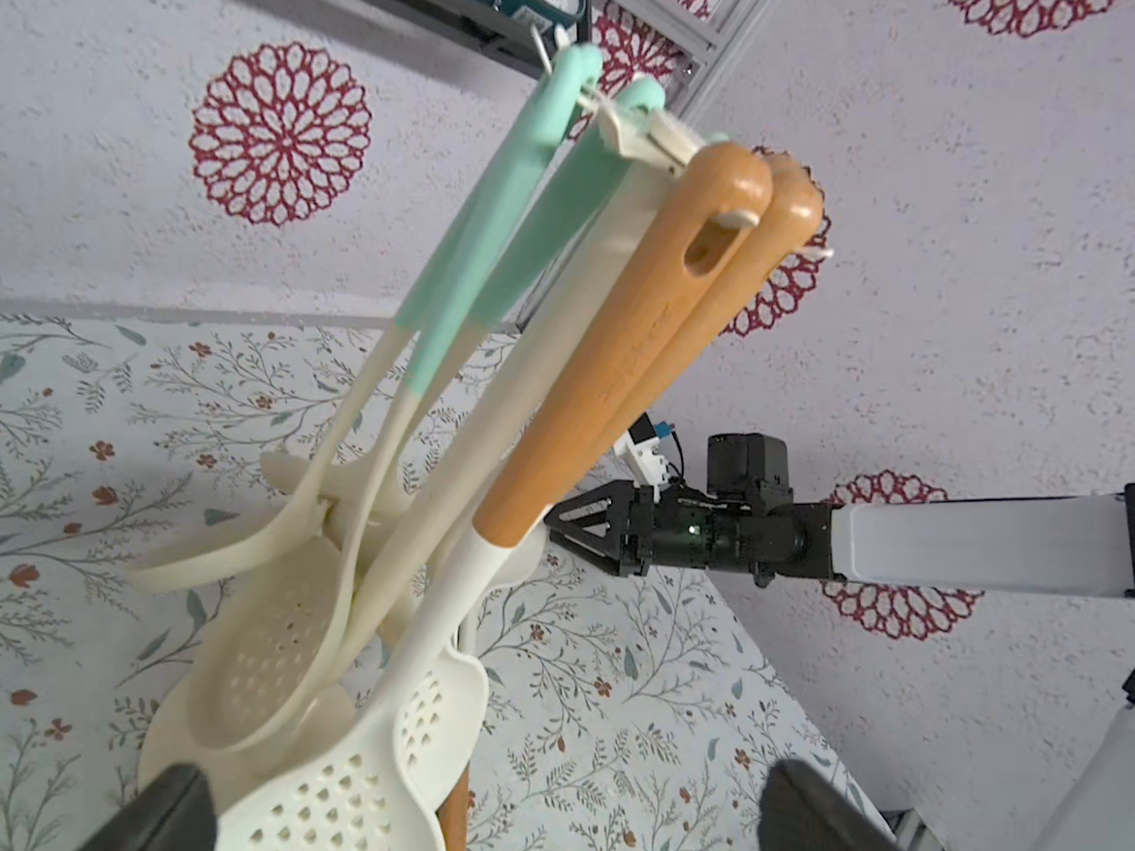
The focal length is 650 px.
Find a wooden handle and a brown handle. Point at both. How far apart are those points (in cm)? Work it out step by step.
Wooden handle: at (792, 220), depth ≈ 16.4 cm
Brown handle: at (688, 245), depth ≈ 15.5 cm
Difference across the image ≈ 3.0 cm
Depth difference = 16.4 − 15.5 = 0.9 cm
Distance = √(difference across the image² + depth difference²) = √(3.0² + 0.9²) = 3.1 cm
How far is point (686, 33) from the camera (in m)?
0.72
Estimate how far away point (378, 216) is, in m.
0.70
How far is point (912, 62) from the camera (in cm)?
65.1
